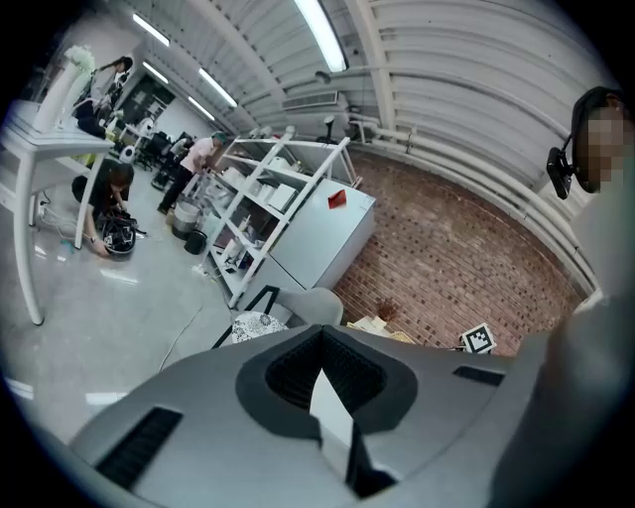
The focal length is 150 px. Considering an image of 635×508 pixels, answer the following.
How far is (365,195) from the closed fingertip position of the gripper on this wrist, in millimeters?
1152

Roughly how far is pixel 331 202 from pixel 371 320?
1.034 meters

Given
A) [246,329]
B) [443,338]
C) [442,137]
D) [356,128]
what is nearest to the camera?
[246,329]

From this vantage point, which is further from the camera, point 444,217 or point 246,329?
point 444,217

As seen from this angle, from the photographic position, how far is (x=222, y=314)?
1.190 metres

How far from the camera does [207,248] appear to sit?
178.2cm

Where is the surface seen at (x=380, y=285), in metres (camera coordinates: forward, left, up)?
(1.467, -0.623, -0.341)

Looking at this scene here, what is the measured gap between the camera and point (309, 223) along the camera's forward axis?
1.231m

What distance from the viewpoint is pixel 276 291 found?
94.9 centimetres

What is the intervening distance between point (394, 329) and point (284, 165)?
86.09 inches

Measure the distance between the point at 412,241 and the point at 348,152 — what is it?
5.544ft

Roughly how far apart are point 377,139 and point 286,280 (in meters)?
2.038

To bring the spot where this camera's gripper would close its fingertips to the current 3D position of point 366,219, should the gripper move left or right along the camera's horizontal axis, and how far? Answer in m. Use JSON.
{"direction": "right", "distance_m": 0.367}

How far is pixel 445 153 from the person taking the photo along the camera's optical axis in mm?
1112

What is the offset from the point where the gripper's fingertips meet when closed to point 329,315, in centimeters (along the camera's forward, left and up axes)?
(80.5, -5.6, -34.8)

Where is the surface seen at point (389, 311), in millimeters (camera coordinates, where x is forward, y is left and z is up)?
(1027, -521, -442)

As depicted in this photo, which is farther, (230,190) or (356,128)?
(230,190)

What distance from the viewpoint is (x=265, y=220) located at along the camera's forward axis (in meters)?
2.257

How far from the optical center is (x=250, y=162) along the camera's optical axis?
6.300ft

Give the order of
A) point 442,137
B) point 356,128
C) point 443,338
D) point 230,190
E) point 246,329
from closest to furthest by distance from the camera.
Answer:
1. point 246,329
2. point 443,338
3. point 442,137
4. point 356,128
5. point 230,190

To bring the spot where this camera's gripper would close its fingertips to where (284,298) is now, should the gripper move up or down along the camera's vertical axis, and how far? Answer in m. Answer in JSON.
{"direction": "down", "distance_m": 0.262}

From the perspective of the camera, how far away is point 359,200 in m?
1.103

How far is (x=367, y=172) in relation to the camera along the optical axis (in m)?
1.871

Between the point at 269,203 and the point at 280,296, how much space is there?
101.3 centimetres

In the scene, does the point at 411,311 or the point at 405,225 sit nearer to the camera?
the point at 411,311

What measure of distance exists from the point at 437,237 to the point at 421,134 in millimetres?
1389

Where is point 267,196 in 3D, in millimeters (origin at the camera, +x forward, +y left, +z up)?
(1730, 644, 680)
